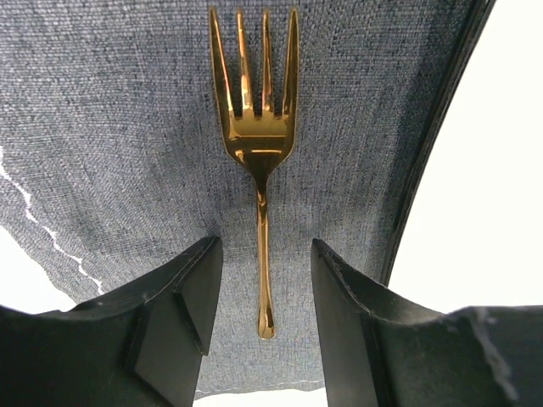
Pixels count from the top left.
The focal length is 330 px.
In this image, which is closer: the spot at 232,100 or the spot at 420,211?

The spot at 232,100

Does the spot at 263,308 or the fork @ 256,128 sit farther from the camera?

The spot at 263,308

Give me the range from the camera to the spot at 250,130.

10.5 centimetres

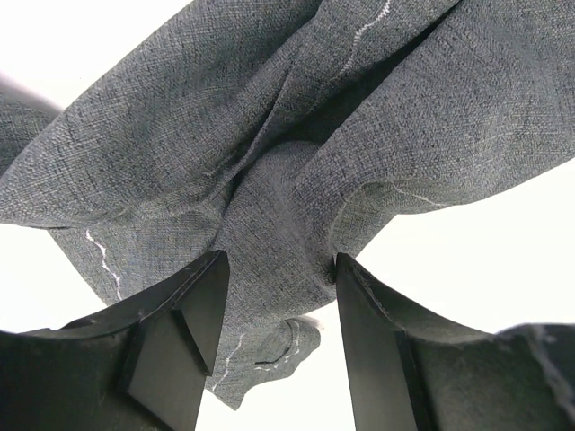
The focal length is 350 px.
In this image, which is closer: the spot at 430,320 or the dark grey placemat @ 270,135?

The spot at 430,320

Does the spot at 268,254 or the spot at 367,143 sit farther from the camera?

The spot at 268,254

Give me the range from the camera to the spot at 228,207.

16.6 centimetres

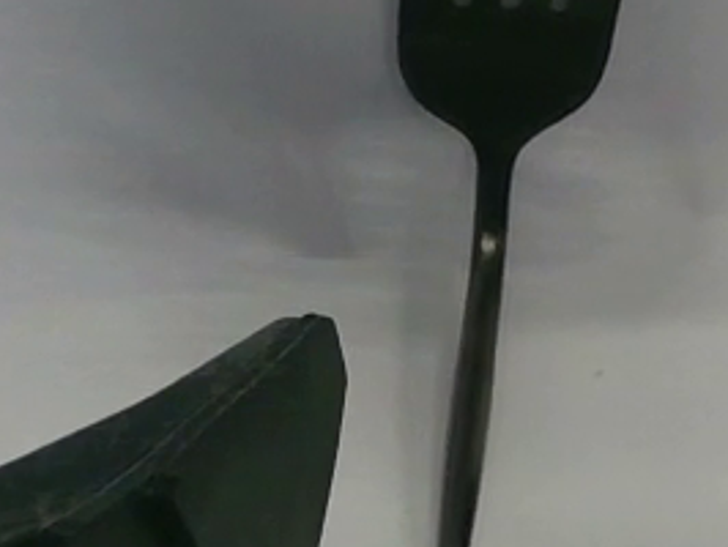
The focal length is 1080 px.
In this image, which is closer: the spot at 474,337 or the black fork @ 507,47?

The black fork @ 507,47

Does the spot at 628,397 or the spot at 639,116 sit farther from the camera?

The spot at 628,397

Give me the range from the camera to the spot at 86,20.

13.5 centimetres

